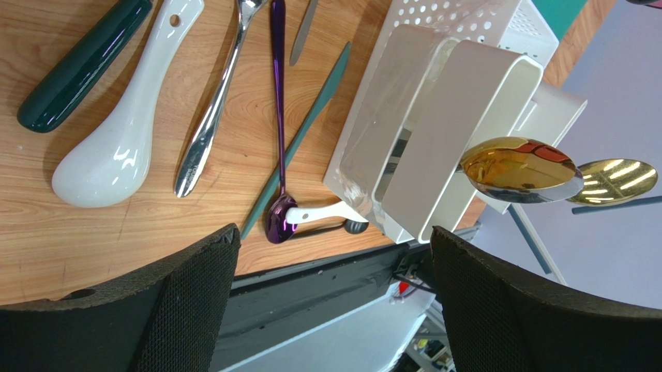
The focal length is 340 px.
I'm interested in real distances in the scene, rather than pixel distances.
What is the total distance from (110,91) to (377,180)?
171 millimetres

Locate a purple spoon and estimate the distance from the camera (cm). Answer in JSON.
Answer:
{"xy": [278, 117], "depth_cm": 25.8}

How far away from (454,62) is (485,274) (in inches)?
5.85

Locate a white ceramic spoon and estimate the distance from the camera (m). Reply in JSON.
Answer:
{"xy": [116, 148], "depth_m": 0.180}

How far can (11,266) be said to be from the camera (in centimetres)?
19.0

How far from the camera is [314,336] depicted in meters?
0.53

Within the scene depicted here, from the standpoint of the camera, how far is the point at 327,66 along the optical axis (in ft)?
0.88

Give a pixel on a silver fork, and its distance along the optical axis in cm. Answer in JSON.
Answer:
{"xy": [209, 124], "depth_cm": 22.2}

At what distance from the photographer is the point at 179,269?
0.301ft

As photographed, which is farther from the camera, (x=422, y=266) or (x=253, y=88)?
(x=422, y=266)

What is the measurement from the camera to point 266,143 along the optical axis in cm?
26.8

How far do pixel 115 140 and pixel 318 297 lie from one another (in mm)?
354

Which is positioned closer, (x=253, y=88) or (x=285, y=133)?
(x=253, y=88)

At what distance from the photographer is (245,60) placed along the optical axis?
220 mm

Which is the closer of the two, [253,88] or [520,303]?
[520,303]

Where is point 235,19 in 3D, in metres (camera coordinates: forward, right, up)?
(0.203, -0.061, 0.103)

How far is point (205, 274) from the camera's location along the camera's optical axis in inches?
4.27

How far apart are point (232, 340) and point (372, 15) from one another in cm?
36.1

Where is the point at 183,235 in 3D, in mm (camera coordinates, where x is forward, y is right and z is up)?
(261, -119, -37)

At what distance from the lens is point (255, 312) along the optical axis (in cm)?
38.2
